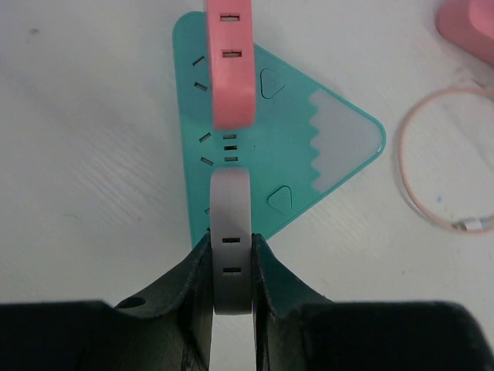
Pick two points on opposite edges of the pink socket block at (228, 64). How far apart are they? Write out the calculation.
Actual size ≈ 1.7 cm
Opposite edges: (210, 65), (254, 63)
Apparent size = √((254 - 210)² + (65 - 63)²) = 44 px
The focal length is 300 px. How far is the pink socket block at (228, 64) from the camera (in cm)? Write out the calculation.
Depth = focal length · actual size / apparent size = 300 · 1.7 / 44 = 11.6 cm
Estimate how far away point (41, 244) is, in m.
0.20
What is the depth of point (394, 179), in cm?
22.2
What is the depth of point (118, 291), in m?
0.21
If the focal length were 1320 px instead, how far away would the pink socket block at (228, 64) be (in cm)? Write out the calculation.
Depth = focal length · actual size / apparent size = 1320 · 1.7 / 44 = 51.0 cm
